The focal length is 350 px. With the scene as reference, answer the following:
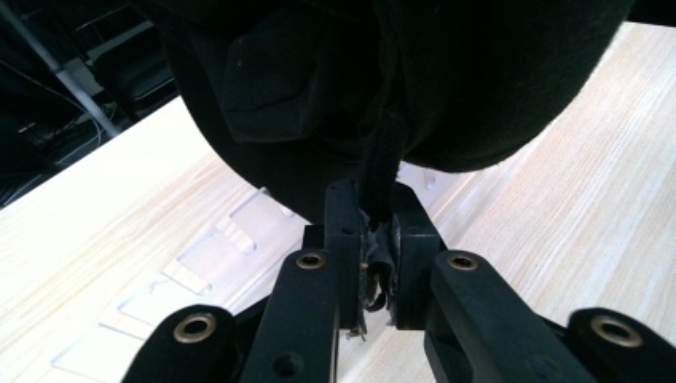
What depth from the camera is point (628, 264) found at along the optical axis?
0.215 meters

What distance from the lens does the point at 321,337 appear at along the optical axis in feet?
0.176

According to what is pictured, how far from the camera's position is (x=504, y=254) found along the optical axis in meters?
0.235

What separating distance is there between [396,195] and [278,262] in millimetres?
177

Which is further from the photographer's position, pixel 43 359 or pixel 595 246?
pixel 43 359

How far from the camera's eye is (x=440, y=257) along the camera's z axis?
7.6 centimetres

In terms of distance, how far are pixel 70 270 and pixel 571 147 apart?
44.1 centimetres

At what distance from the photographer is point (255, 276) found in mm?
254

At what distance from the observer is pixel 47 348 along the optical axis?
25.8 centimetres

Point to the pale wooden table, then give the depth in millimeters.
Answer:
(574, 184), 259 millimeters

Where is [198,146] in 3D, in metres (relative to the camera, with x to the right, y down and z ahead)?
(-0.155, -0.051, 0.384)

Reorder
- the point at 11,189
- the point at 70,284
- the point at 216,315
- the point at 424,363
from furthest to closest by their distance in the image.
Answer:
1. the point at 11,189
2. the point at 70,284
3. the point at 424,363
4. the point at 216,315

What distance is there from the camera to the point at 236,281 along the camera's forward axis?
241 millimetres

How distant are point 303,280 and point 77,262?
33.5cm

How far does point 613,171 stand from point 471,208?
11.0 centimetres

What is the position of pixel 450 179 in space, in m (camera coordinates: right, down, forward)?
(0.092, -0.010, 0.283)

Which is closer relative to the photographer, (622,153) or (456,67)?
(456,67)

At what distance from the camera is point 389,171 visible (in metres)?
0.087
